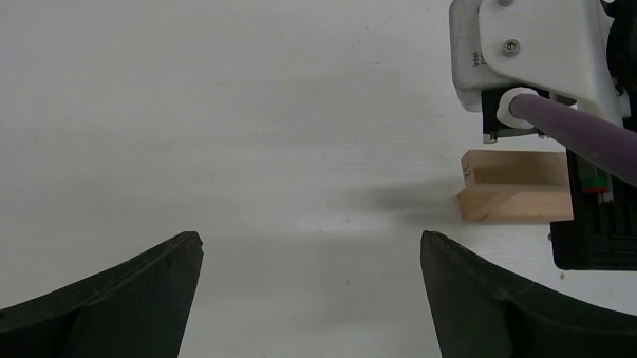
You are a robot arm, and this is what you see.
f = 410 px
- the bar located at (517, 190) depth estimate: 0.27 metres
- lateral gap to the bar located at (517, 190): 0.13 metres to the right
